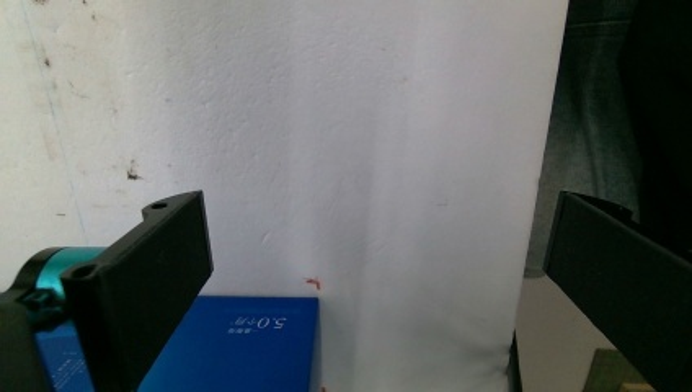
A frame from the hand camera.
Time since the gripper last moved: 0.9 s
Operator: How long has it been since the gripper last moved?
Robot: 0.9 seconds
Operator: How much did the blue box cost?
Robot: I can't tell the price of the blue box from the photo.
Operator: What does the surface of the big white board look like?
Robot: It is pale and slightly bumpy, with a few small dark specks and stains.
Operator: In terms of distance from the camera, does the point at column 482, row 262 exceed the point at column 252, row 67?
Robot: yes
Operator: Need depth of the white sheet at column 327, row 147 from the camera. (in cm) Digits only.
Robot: 21.7
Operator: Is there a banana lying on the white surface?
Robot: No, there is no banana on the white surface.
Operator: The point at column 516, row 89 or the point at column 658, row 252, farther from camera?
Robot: point at column 516, row 89
